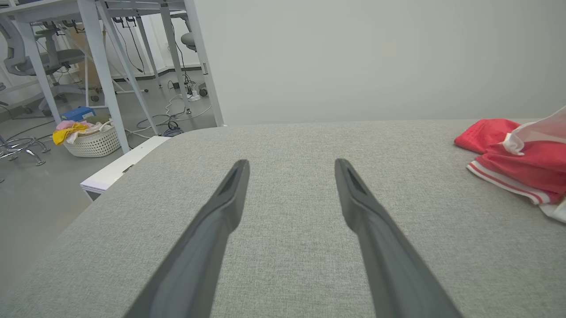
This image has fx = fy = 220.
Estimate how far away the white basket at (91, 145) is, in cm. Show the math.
Actual span ≈ 12.1 cm
Edges: (89, 135), (95, 157)
Span in the image = √((95 − 89)² + (157 − 135)²) = 23 px
Distance = focal length × actual span ÷ span in the image = 220 × 12.1 ÷ 23 = 115.7 cm
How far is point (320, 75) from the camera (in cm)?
64.1
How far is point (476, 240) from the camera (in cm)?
20.2
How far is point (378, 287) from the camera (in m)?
0.060
